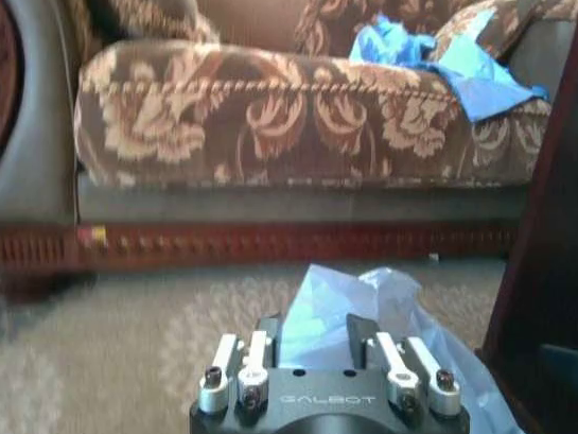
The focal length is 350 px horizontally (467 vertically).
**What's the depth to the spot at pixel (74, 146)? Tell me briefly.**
72.2 centimetres from the camera.

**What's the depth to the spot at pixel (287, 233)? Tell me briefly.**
91.0 centimetres from the camera.

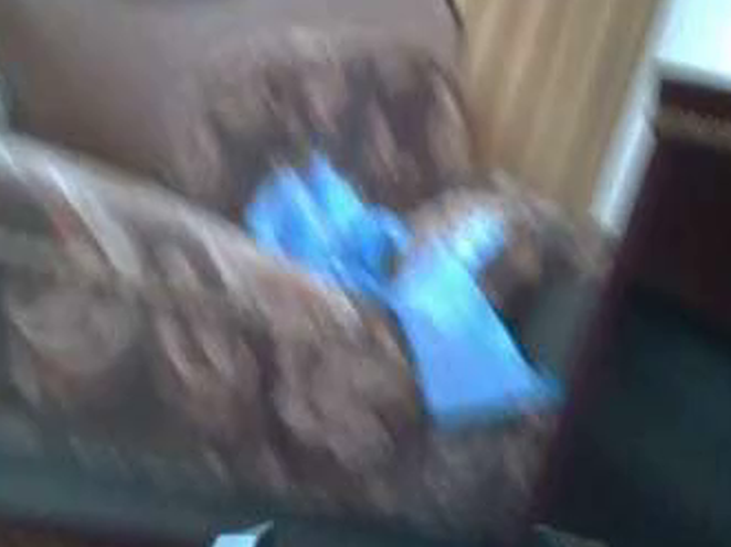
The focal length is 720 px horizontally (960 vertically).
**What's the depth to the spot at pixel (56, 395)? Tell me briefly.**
79.6 centimetres from the camera.

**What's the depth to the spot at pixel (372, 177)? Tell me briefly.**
171.0 centimetres from the camera.

